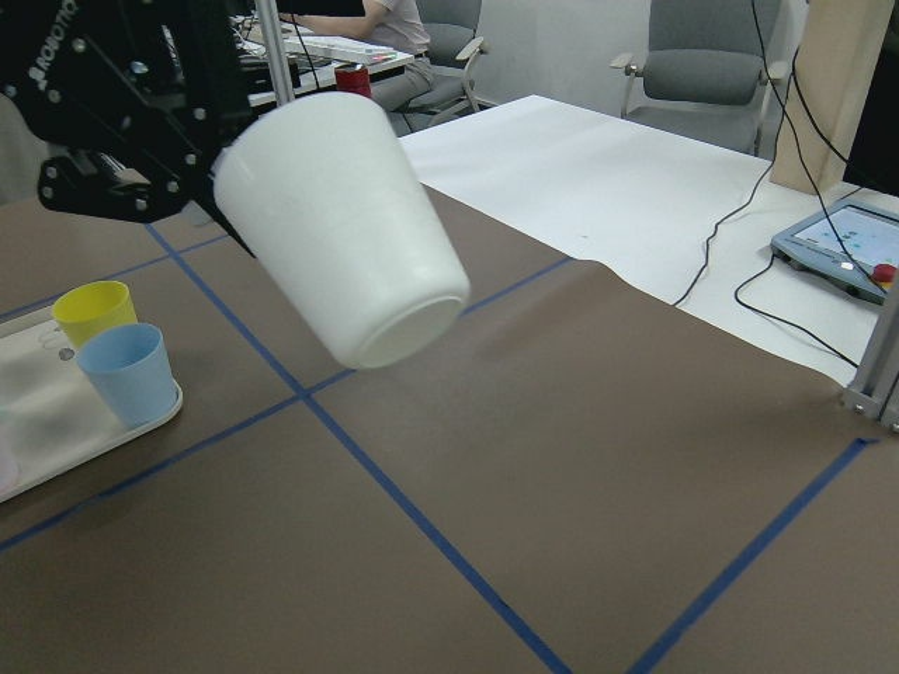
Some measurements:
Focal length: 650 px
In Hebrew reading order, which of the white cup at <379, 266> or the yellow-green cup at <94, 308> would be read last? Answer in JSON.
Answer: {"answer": "the yellow-green cup"}
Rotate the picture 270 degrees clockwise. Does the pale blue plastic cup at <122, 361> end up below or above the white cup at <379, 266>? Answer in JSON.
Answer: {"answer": "below"}
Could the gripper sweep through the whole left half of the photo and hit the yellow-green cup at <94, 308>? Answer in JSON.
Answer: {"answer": "yes"}
